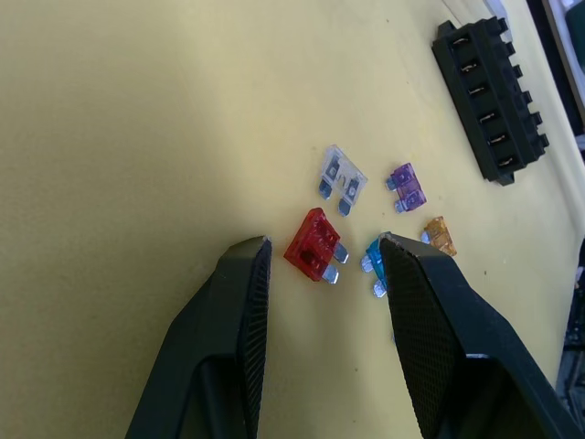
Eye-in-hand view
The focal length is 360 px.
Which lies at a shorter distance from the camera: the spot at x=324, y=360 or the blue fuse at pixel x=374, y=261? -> The spot at x=324, y=360.
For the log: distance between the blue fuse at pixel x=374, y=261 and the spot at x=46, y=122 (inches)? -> 4 inches.
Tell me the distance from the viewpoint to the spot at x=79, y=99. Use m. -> 0.08 metres.
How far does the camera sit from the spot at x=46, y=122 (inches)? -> 3 inches.
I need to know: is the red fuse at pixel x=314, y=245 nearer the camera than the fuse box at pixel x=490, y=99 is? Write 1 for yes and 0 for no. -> 1
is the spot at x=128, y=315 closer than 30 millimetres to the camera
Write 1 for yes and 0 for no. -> 0
